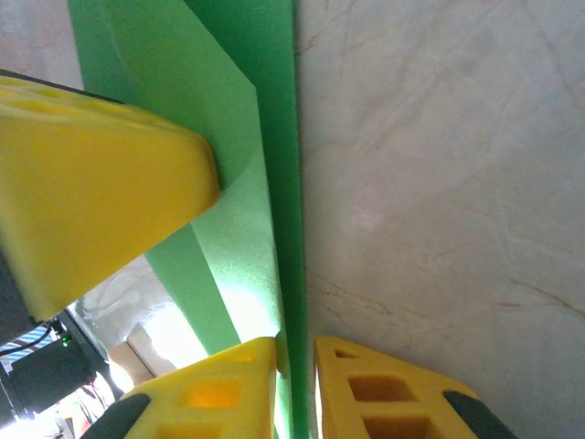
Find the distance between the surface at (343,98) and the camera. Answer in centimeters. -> Around 6.5 cm
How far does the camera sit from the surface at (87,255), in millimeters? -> Around 61 mm
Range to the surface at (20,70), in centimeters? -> Around 20.0 cm
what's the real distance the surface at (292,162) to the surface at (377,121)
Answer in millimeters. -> Around 22 mm
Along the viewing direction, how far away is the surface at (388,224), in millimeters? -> Around 68 mm
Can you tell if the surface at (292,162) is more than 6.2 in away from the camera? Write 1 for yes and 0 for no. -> 0
